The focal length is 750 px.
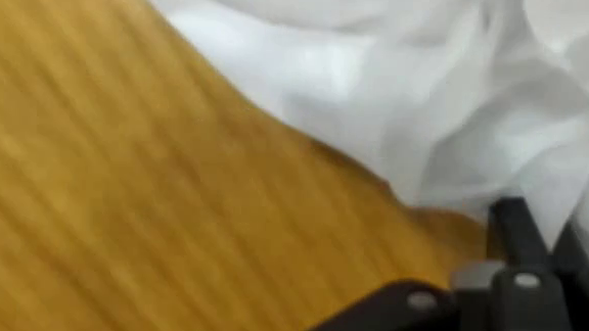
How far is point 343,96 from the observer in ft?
0.527

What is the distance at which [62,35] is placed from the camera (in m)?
0.165

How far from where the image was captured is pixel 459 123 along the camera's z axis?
15.8 cm

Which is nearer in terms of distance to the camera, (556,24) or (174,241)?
(556,24)

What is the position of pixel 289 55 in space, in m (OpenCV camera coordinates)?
(-0.001, -0.023, 0.157)

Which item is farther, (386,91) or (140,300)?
(140,300)

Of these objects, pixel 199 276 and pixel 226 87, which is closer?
pixel 226 87

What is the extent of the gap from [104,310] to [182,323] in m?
0.020

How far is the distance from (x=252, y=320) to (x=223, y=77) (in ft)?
0.227

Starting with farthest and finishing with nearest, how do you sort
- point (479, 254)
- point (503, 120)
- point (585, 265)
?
point (479, 254), point (503, 120), point (585, 265)

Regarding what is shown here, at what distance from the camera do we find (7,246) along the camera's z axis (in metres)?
0.195

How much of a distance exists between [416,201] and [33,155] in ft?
0.291

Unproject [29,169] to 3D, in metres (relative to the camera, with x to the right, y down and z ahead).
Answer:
(-0.061, 0.001, 0.182)

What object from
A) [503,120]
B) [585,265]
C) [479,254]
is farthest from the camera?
[479,254]

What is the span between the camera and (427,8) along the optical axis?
15.2 cm

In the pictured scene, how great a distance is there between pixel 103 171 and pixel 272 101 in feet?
0.149

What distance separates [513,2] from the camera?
0.148m

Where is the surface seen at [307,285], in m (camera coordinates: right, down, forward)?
(0.004, 0.031, 0.193)

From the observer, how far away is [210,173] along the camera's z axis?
0.586ft

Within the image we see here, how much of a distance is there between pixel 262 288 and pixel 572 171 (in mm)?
84

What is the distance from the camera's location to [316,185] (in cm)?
17.7

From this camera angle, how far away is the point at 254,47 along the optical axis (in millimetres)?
157

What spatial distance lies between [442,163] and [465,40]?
2.8cm
